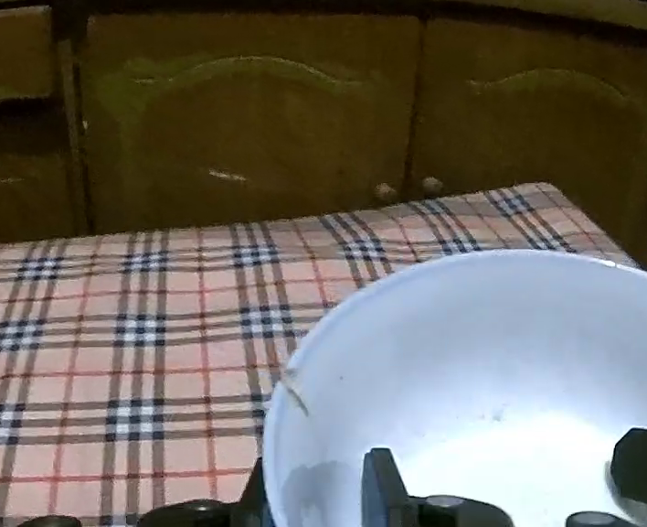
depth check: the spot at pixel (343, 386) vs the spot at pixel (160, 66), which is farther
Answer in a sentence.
The spot at pixel (160, 66) is further away.

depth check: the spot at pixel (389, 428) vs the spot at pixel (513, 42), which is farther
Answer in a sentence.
The spot at pixel (513, 42) is further away.

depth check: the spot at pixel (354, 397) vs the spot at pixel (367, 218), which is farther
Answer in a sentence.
The spot at pixel (367, 218) is further away.

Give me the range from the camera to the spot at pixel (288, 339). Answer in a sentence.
It's about 51.1cm away.

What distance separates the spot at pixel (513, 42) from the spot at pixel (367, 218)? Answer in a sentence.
The distance is about 26.6cm.

